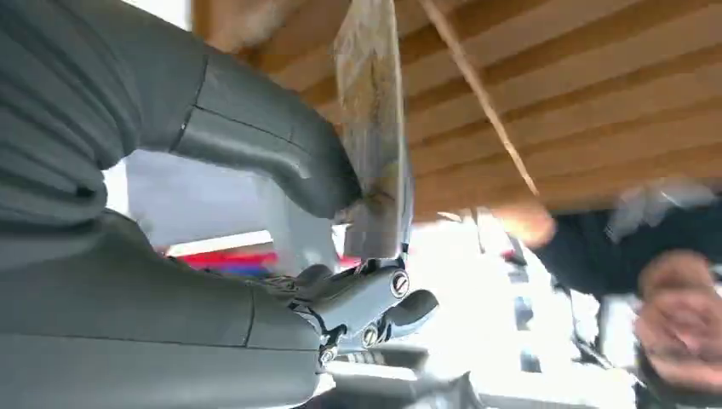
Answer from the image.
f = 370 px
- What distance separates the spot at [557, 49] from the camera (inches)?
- 5.7 in.
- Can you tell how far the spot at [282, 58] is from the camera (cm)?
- 16.8 cm.
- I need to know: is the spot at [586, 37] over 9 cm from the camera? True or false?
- True.
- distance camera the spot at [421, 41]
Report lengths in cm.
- 15.7 cm.
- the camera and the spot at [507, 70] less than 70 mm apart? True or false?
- False.
